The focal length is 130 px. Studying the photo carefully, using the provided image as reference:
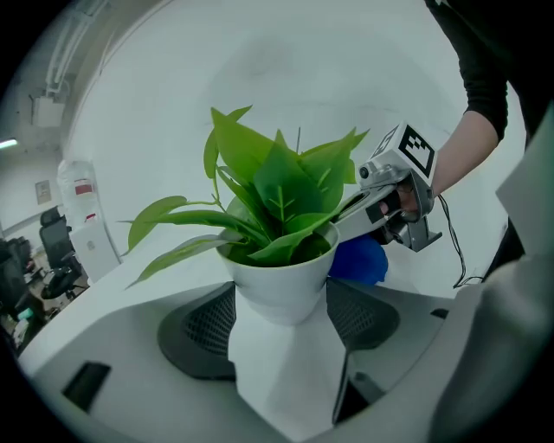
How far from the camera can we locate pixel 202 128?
30.9cm

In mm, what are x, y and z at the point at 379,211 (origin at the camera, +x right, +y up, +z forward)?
(107, 9, 118)

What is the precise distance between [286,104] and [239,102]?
12.9 centimetres

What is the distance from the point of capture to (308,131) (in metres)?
0.29

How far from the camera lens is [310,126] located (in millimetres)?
286

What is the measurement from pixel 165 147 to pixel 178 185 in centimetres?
14.1

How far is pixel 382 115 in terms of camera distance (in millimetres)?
247

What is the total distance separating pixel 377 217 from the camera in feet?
0.39

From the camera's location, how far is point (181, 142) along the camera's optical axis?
32.0 centimetres

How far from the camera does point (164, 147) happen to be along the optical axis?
1.042 feet

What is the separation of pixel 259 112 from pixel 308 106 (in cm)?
12.7

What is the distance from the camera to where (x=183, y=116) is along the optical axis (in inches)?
11.44

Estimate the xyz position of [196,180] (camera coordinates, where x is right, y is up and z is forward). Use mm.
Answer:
(-252, 124, 358)

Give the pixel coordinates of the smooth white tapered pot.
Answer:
(281, 279)
